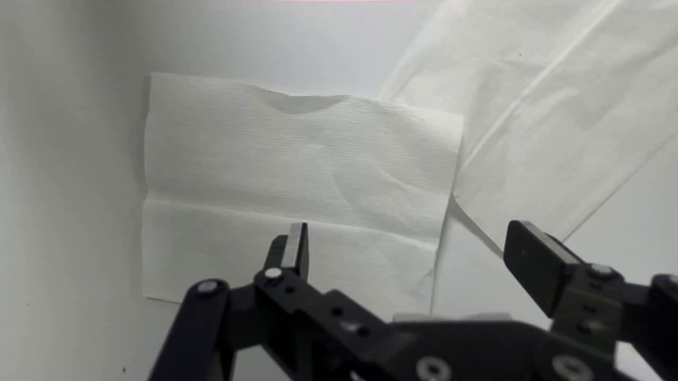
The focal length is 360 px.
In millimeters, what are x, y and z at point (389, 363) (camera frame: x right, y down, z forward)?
(11, 34, 72)

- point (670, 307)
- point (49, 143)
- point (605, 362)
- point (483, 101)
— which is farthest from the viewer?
point (49, 143)

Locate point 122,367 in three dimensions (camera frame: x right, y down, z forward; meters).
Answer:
(-0.157, 0.132, 0.269)

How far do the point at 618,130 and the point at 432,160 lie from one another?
115 millimetres

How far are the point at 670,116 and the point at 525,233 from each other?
0.162 metres

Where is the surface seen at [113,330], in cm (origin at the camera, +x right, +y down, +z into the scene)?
(-16.0, 10.2, 26.4)

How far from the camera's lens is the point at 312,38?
0.225 m

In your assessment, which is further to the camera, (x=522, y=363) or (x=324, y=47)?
(x=324, y=47)

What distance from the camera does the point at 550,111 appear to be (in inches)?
8.77

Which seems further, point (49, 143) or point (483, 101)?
point (49, 143)

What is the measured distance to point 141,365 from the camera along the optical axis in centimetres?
26.8

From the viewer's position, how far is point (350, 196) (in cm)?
23.7

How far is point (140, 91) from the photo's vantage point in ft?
0.775

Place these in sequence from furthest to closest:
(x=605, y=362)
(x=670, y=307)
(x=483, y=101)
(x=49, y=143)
1. (x=49, y=143)
2. (x=483, y=101)
3. (x=670, y=307)
4. (x=605, y=362)

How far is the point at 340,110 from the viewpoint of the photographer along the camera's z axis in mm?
230

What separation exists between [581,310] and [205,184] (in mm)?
214

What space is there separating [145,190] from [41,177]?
0.241 ft

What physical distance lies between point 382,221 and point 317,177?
5.2 cm

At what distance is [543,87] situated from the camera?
0.724 feet

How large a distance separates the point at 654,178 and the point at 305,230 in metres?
0.227

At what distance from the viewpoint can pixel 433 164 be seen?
0.227 metres

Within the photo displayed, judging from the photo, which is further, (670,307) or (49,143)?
(49,143)

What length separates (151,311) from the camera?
260mm
